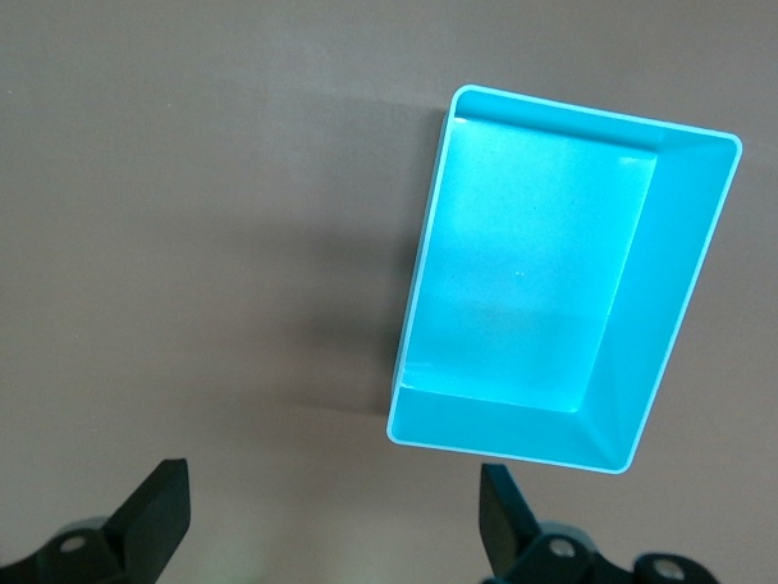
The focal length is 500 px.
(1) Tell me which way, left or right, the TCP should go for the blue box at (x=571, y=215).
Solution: Right, as far as I can tell.
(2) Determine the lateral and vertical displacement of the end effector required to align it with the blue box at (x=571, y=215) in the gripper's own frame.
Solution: Move 21.8 centimetres right and 10.1 centimetres up.
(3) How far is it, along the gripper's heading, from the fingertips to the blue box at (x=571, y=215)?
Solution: Something like 35.2 centimetres.
